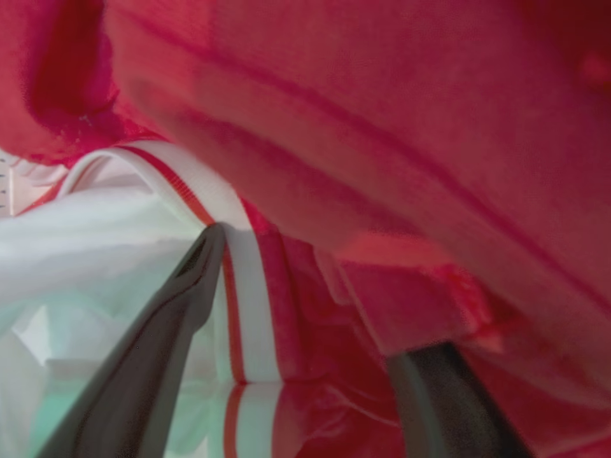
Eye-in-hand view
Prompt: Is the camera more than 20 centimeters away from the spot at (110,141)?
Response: No

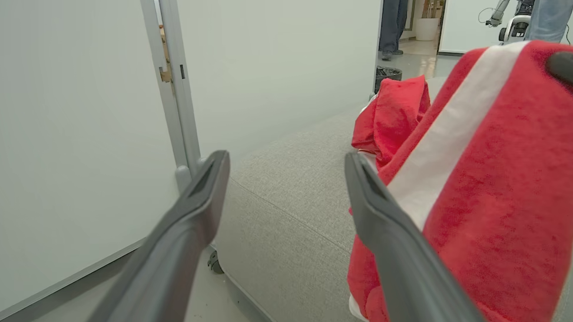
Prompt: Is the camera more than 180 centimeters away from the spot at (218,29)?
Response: No

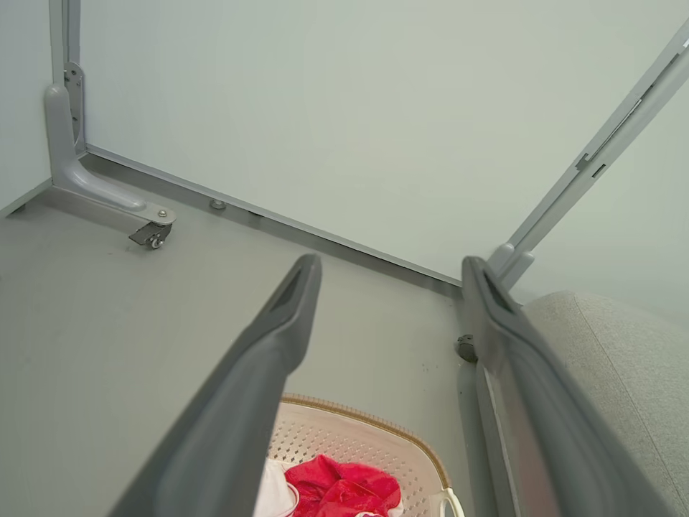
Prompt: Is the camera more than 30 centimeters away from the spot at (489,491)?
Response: Yes

